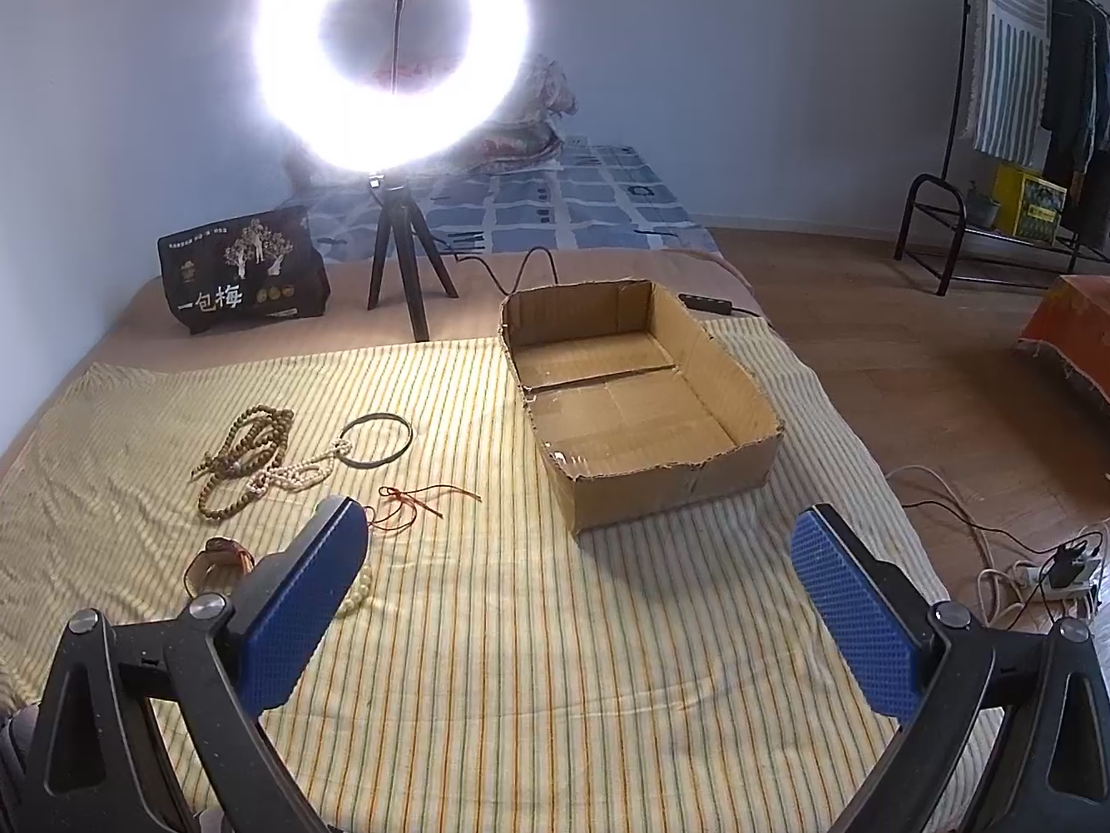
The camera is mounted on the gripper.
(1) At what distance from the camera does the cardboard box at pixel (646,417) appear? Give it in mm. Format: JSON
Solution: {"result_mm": 451}
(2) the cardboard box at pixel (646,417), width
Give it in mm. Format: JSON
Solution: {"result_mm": 188}
